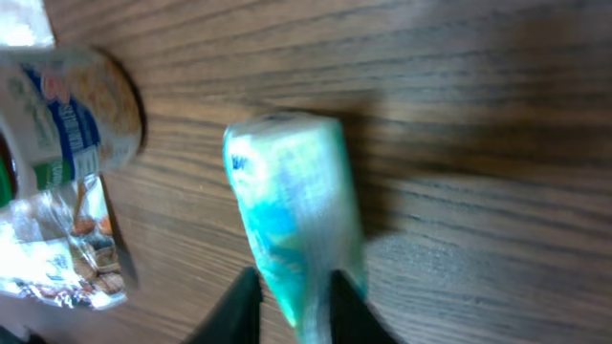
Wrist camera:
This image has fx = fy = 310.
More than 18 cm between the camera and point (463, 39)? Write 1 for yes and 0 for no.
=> 0
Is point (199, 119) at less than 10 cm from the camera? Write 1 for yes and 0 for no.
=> 0
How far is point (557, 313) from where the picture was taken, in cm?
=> 10.5 cm
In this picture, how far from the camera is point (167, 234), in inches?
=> 7.8 in
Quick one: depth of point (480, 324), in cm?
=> 12.0 cm
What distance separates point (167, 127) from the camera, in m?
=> 0.160 m
